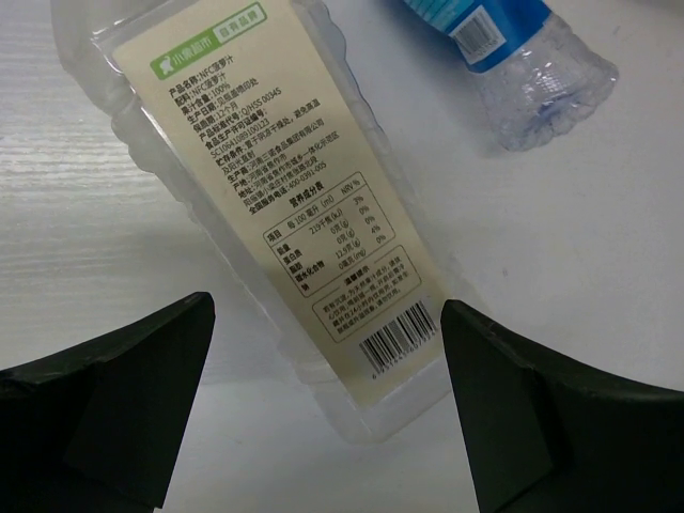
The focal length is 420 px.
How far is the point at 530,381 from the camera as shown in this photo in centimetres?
7.9

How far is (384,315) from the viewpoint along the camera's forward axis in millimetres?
149

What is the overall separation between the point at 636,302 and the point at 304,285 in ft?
0.904

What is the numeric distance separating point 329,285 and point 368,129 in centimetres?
10.8

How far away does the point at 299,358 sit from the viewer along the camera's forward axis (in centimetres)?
22.7

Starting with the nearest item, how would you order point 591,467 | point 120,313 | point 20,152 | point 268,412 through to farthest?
point 591,467
point 20,152
point 120,313
point 268,412

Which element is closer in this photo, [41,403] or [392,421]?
[41,403]

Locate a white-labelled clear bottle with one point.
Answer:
[289,203]

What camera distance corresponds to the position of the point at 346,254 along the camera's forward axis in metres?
0.139

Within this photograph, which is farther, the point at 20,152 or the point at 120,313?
the point at 120,313

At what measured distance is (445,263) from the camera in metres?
0.244

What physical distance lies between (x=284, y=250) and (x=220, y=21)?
0.223 ft

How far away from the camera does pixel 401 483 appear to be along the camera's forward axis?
263mm

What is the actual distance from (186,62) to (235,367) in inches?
5.92

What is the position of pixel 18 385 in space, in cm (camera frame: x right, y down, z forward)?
(-5.3, 2.0, 6.8)

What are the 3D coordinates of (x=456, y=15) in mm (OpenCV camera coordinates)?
(44, -94, 159)

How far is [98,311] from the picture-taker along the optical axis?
193 mm

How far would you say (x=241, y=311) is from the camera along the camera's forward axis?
21.3cm
